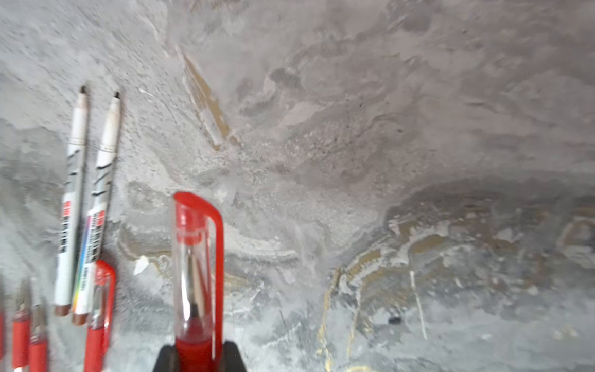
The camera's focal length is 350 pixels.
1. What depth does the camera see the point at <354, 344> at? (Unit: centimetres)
17.5 cm
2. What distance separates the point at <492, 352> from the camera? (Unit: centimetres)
16.8 cm
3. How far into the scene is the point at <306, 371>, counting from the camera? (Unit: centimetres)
17.8 cm
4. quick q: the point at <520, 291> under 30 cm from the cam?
Yes
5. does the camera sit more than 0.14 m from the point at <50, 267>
Yes
